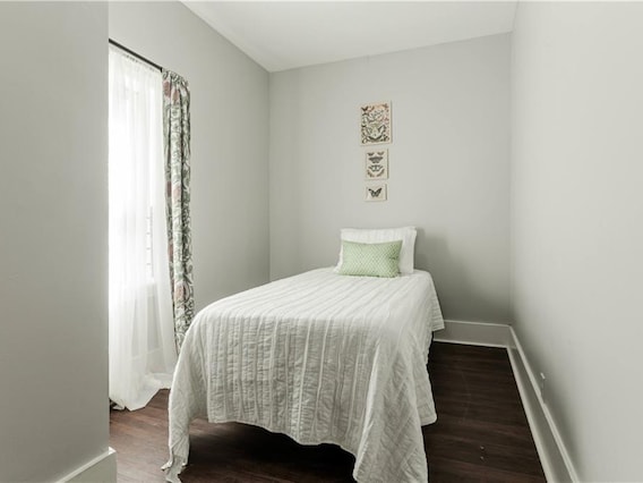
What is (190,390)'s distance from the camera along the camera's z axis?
1.63 m

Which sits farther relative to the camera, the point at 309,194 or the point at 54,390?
the point at 309,194

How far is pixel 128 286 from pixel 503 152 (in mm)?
3128

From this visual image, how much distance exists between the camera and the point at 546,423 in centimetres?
155

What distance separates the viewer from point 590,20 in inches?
40.9

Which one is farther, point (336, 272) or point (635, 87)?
point (336, 272)

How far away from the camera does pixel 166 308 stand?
2531 mm

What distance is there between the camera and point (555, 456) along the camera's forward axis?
4.49 ft

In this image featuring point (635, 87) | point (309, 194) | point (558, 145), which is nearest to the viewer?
point (635, 87)

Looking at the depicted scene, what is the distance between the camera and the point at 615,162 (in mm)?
857

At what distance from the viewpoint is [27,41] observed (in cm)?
106

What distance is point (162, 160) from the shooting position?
2.53 metres

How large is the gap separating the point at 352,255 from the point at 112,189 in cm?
177

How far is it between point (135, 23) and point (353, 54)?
1974 millimetres

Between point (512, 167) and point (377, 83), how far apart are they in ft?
4.98

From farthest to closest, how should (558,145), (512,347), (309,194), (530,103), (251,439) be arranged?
(309,194)
(512,347)
(530,103)
(251,439)
(558,145)

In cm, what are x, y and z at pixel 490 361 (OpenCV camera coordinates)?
(132, 93, 271)

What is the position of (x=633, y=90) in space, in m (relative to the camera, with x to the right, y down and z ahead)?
(0.70, -0.34, 0.76)

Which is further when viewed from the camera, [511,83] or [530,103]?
[511,83]

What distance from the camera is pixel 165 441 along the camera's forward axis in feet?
5.77

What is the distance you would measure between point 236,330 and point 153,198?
1.38 meters

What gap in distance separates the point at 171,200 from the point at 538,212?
233 cm

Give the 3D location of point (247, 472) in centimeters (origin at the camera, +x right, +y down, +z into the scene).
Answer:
(-31, 97, 149)
